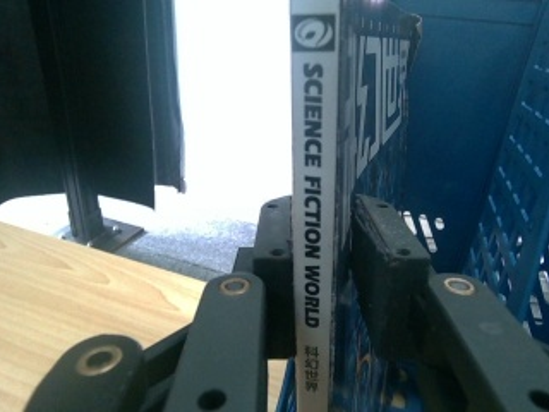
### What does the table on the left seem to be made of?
It seems to be made of light-coloured wood.

### How far is the magazine at (316, 172) from where the picture was taken, in centimetres? A rough figure will do.
7 centimetres

### What's the camera depth reading for point (522, 102), in centimetres? A rough figure will do.
19 centimetres

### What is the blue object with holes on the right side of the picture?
A plastic basket

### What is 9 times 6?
54

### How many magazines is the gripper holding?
The gripper is holding one magazine.

### Not the pixel distance, the real one: how far is the magazine at (316, 172) from point (2, 174), in centimetres? A rough figure will do.
159 centimetres

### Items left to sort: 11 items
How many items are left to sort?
11 items

